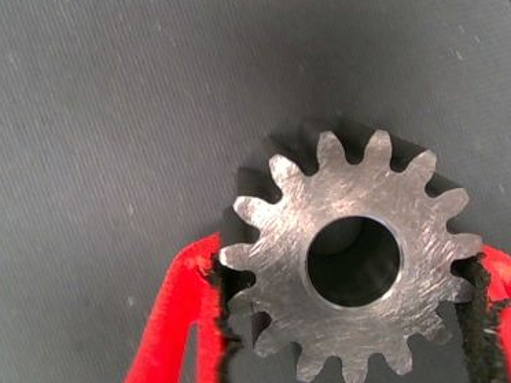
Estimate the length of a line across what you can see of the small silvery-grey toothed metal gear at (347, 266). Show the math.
True size ~ 4.1 cm
Endpoints: (316, 373), (386, 132)
Size in pixels = sqrt((386 - 316)**2 + (373 - 132)**2) = 251 px
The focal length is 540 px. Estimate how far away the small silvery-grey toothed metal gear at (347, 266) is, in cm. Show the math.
Distance from the camera = focal length * true size / size in pixels = 540 * 4.1 / 251 = 8.8 cm
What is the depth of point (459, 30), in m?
0.109
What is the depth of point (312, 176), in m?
0.084
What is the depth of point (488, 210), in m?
0.114
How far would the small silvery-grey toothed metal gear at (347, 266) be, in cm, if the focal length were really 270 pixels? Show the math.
Distance from the camera = focal length * true size / size in pixels = 270 * 4.1 / 251 = 4.4 cm
